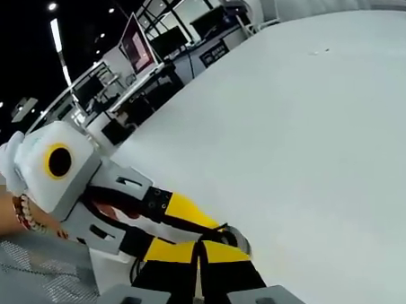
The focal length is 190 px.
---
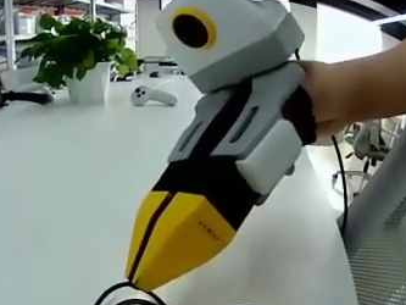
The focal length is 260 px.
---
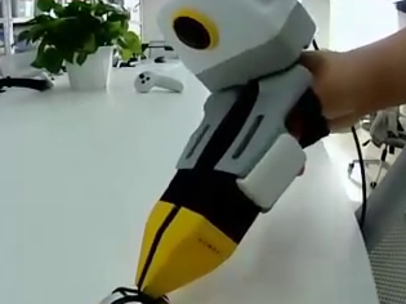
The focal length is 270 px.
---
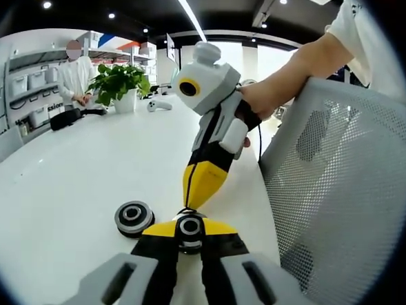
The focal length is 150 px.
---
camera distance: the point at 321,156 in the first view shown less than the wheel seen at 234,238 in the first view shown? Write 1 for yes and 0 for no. 0
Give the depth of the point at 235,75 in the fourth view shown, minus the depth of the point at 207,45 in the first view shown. -64.4 inches
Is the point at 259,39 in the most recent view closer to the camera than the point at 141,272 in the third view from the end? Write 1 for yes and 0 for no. 0
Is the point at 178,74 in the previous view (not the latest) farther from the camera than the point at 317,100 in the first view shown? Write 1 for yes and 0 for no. 1
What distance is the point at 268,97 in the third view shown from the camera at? 5.5 inches
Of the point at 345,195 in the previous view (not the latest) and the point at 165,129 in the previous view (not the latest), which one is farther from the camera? the point at 165,129 in the previous view (not the latest)
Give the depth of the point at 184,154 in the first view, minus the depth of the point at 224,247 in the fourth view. 8.7 inches
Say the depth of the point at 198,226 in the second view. 4.0 inches
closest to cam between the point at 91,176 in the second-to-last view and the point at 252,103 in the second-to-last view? the point at 252,103 in the second-to-last view
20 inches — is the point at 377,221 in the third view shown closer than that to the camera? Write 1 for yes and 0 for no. 1
